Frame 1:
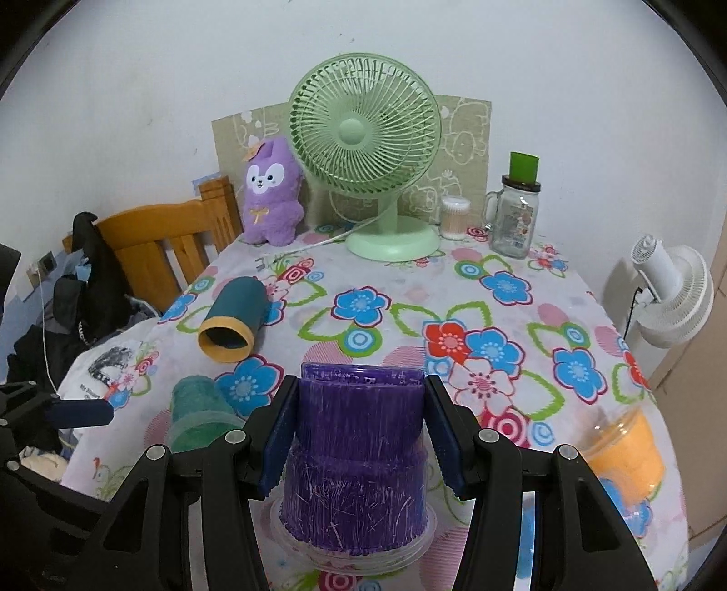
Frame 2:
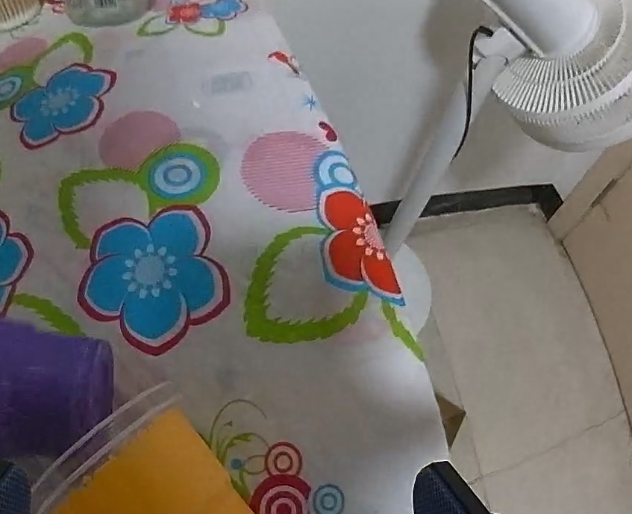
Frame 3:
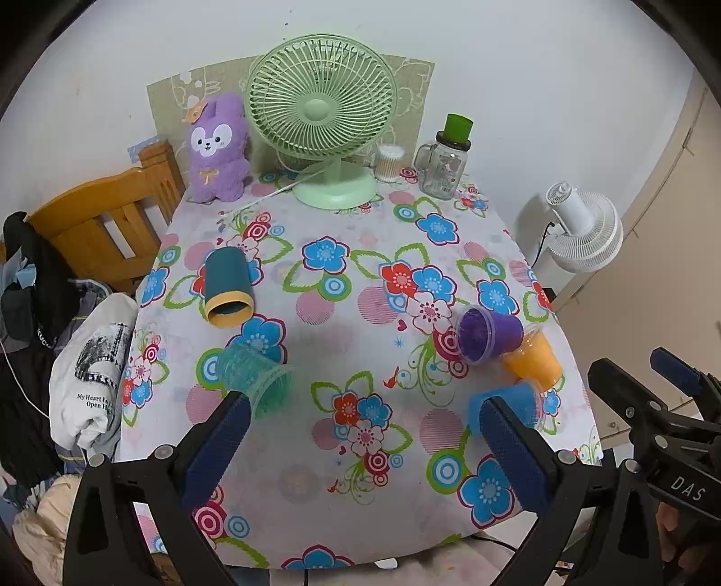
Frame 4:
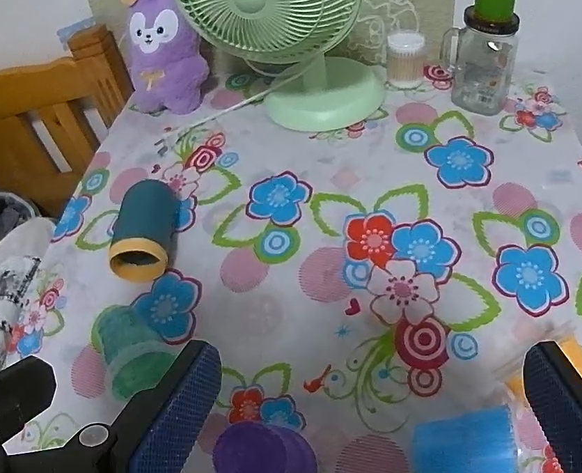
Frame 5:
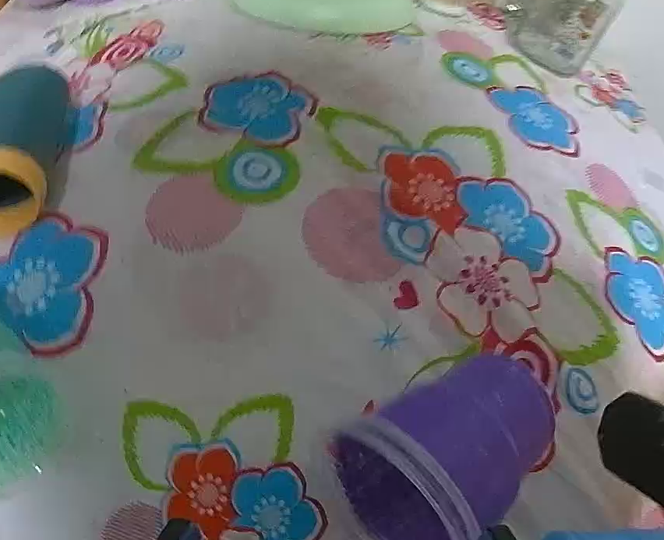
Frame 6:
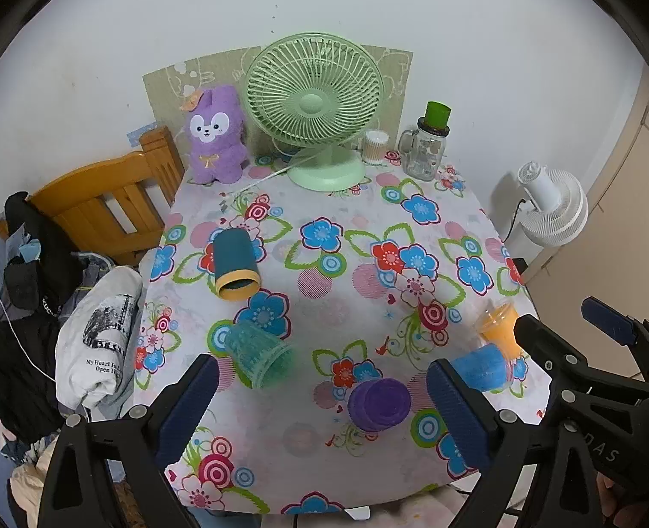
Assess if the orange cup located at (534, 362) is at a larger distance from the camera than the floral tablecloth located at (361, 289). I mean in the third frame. no
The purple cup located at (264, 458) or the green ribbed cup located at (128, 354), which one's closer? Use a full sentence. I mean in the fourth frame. Of the green ribbed cup located at (128, 354) and the purple cup located at (264, 458), the shallower in depth is the purple cup.
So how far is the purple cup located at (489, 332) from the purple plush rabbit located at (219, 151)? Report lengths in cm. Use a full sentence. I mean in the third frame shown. The distance of the purple cup located at (489, 332) from the purple plush rabbit located at (219, 151) is about 54.4 cm.
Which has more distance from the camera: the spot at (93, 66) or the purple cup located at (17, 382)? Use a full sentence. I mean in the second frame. Measured from the camera, the farther of the purple cup located at (17, 382) and the spot at (93, 66) is the spot at (93, 66).
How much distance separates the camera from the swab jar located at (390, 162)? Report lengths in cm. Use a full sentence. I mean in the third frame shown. The camera is separated from the swab jar located at (390, 162) by 52.6 cm.
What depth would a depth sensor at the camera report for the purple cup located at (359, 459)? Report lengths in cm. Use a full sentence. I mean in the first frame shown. Along the camera's viewing axis, the purple cup located at (359, 459) is 8.7 cm out.
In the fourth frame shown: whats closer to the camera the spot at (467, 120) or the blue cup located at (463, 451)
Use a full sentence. When the spot at (467, 120) and the blue cup located at (463, 451) are compared by distance to the camera, the closer is the blue cup located at (463, 451).
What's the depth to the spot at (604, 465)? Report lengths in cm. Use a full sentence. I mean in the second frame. From where the picture was taken, the spot at (604, 465) is about 94.9 cm away.
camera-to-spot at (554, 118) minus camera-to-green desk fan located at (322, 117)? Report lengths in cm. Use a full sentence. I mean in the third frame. From the viewpoint, the spot at (554, 118) is farther than the green desk fan located at (322, 117) by approximately 18.2 cm.
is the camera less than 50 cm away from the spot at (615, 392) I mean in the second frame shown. no
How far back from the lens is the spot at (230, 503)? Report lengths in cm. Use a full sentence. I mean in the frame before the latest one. The distance between the lens and the spot at (230, 503) is 17.7 cm.
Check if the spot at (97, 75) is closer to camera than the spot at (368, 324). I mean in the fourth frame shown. no
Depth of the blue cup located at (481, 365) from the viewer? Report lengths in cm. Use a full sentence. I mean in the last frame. From the lens, the blue cup located at (481, 365) is about 27.8 cm away.
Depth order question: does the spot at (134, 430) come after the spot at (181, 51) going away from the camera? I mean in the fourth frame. no
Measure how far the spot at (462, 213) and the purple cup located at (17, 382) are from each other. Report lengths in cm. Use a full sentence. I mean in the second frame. The straight-line distance between the spot at (462, 213) and the purple cup located at (17, 382) is 122.3 cm.
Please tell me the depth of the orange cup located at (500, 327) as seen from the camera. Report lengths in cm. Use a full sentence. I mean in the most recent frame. The depth of the orange cup located at (500, 327) is 31.0 cm.
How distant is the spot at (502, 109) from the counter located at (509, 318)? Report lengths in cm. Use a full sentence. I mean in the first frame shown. Going straight from the counter located at (509, 318) to the spot at (502, 109) covers 42.9 cm.
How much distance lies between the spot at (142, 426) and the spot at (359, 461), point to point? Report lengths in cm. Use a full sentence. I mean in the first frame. The distance of the spot at (142, 426) from the spot at (359, 461) is about 28.8 cm.
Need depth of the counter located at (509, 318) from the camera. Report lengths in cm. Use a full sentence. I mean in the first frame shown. The image puts the counter located at (509, 318) at a depth of 32.6 cm.
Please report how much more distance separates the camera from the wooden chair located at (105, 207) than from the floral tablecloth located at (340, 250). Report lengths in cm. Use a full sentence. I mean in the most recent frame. With the floral tablecloth located at (340, 250) set to zero depth, the wooden chair located at (105, 207) sits at 14.3 cm.
